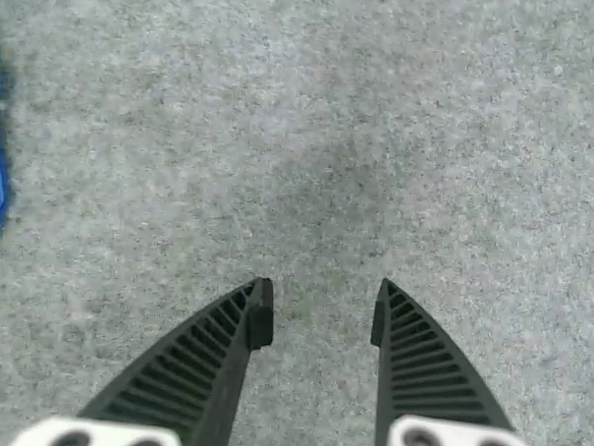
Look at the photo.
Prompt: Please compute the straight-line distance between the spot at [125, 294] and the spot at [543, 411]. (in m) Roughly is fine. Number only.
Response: 0.24

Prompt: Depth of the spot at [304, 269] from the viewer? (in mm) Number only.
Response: 243

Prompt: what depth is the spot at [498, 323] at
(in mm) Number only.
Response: 260

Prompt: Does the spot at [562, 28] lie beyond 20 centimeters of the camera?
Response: yes

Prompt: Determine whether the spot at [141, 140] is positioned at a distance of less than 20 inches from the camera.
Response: yes

